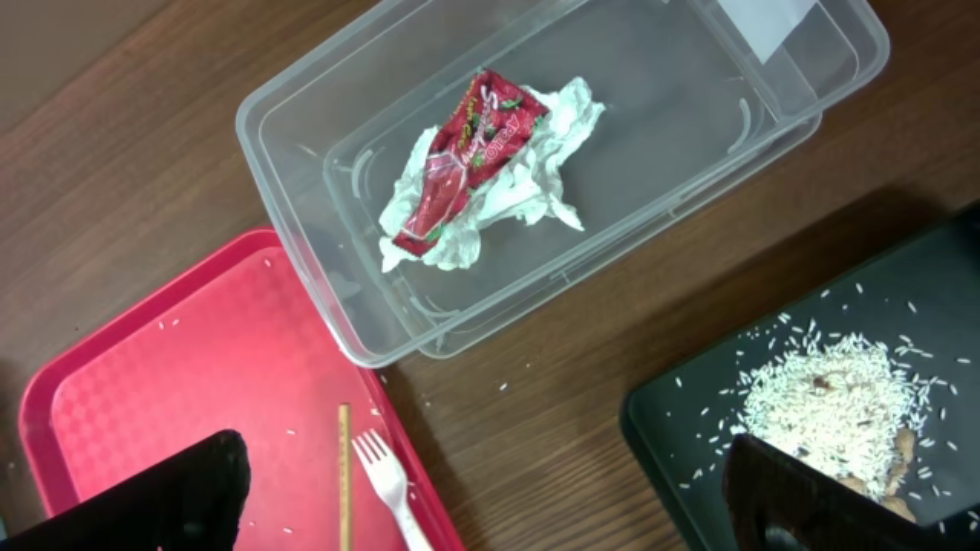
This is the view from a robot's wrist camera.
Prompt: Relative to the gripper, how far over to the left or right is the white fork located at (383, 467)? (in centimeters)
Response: Maybe 7.4cm to the left.

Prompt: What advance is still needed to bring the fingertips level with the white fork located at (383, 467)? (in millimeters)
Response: Approx. 193mm.

